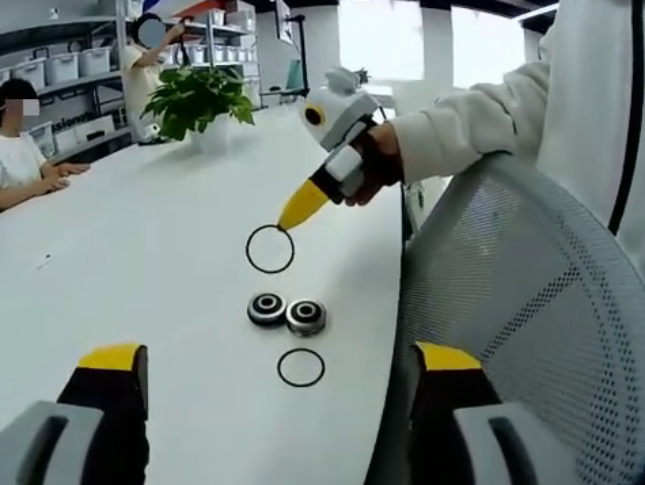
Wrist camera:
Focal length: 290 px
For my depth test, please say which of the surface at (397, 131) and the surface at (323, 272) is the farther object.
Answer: the surface at (323, 272)
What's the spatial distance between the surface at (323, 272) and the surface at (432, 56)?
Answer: 218.4 inches
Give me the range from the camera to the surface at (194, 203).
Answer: 21.4 inches
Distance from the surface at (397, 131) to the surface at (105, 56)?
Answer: 101.2 inches
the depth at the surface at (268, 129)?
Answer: 44.1 inches
